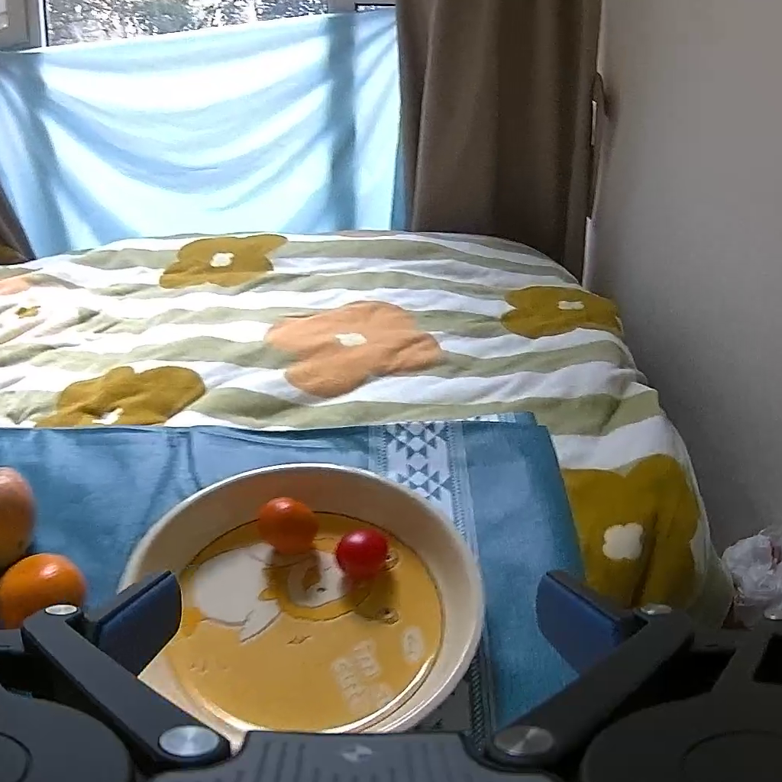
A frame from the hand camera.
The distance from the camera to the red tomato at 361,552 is 0.33 m.
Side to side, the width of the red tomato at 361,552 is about 0.03 m.
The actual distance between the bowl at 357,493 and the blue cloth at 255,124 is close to 1.45 m.
